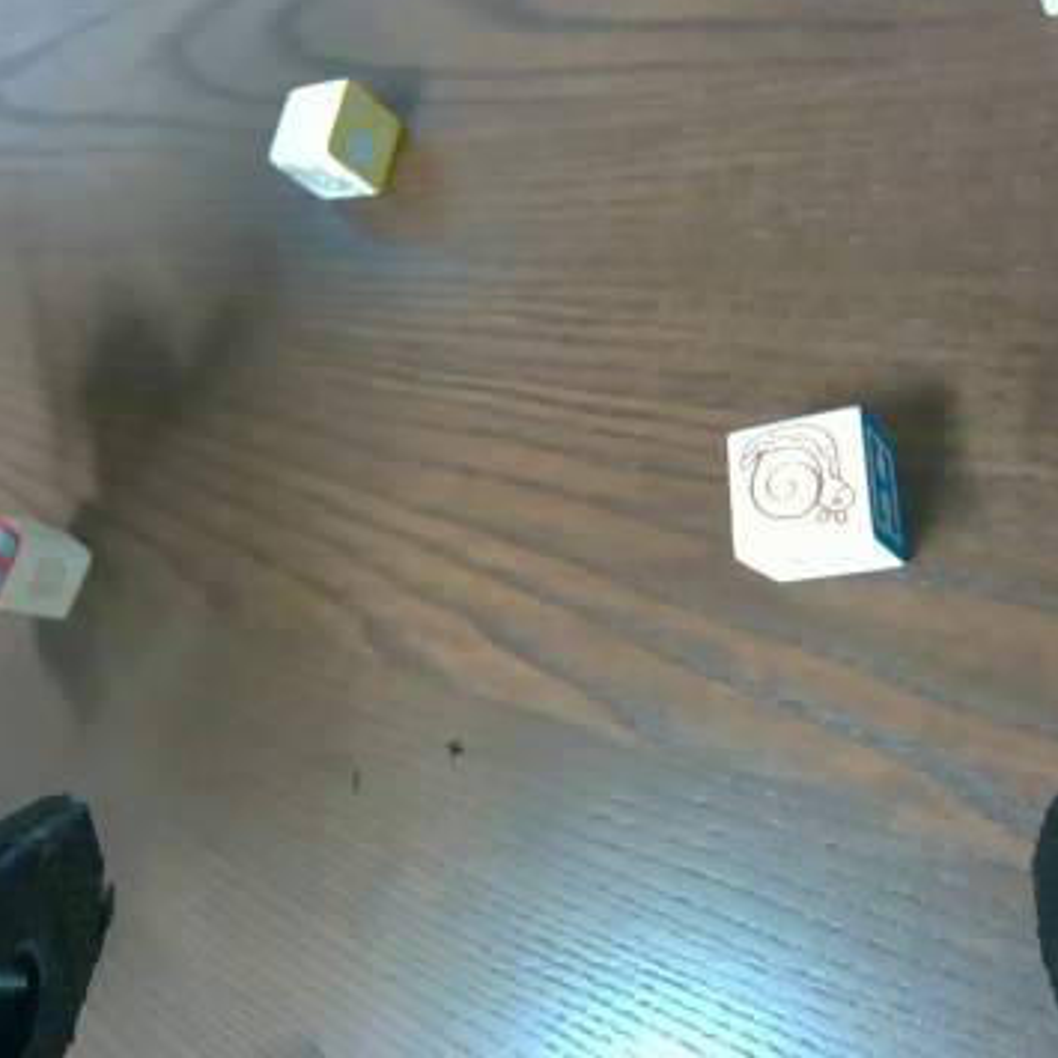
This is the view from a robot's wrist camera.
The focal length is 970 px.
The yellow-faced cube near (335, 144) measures 0.04 meters across.
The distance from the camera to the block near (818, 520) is 0.20 meters.
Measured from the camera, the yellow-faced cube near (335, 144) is 0.34 meters away.
